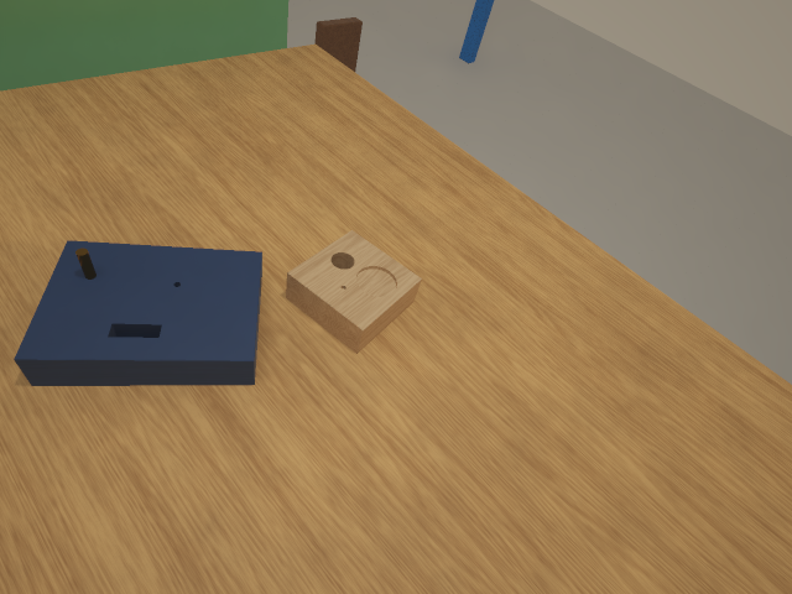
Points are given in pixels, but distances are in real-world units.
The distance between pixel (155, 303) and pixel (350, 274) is 16.4 centimetres.
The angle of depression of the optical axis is 47 deg.
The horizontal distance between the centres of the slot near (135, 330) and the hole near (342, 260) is 18.3 centimetres.
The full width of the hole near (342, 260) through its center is 2.3 centimetres.
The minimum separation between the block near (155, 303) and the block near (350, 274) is 2.3 centimetres.
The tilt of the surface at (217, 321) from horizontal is 0 deg.
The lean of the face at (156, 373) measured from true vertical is 0 deg.
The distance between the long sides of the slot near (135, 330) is 1.2 centimetres.
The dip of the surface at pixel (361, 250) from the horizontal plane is 0 deg.
